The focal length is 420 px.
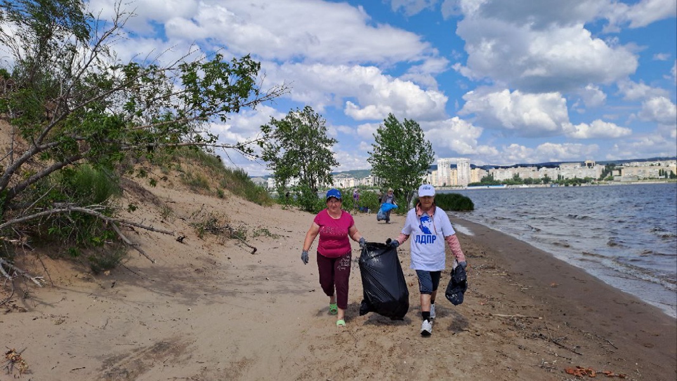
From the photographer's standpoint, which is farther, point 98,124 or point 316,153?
point 316,153

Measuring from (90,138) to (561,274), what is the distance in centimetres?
1090

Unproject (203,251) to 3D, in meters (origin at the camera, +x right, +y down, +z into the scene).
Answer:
(-2.68, 1.22, 8.27)

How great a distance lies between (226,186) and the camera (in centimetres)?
1812

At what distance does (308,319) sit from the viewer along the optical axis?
5.74m

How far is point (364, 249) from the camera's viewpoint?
541 centimetres

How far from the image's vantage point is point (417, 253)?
5082 millimetres

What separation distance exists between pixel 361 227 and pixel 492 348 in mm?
13088

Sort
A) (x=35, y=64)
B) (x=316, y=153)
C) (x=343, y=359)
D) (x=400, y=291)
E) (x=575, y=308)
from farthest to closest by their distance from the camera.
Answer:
(x=316, y=153)
(x=575, y=308)
(x=35, y=64)
(x=400, y=291)
(x=343, y=359)

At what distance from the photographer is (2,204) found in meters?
5.23

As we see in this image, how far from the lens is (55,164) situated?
5.27 meters

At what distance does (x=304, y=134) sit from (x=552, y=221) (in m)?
17.5

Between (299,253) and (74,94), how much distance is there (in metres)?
5.93

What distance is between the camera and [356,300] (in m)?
6.61

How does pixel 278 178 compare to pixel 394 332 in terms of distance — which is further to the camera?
pixel 278 178

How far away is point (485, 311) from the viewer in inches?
248

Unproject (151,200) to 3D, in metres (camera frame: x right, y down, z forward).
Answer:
(-4.65, 0.25, 10.38)

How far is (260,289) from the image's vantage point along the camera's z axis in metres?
7.08

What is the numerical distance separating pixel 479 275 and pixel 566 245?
900 cm

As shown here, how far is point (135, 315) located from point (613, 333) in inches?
274

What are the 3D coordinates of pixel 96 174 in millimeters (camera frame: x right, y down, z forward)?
(-4100, -264, 7055)

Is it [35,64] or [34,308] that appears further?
[35,64]

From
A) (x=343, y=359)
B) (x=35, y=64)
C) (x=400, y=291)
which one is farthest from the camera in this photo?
(x=35, y=64)
